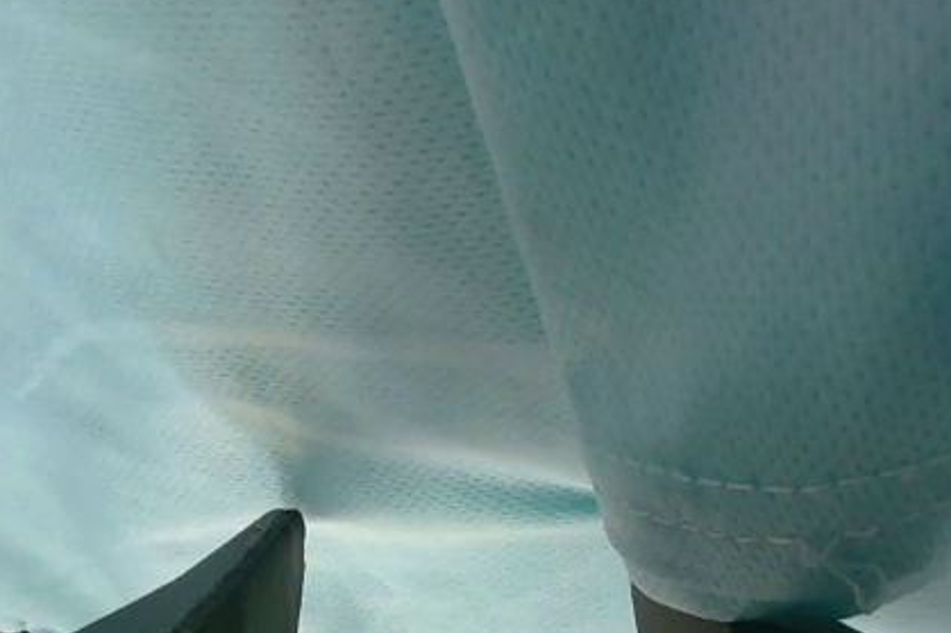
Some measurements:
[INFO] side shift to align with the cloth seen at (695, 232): 0.023 m right
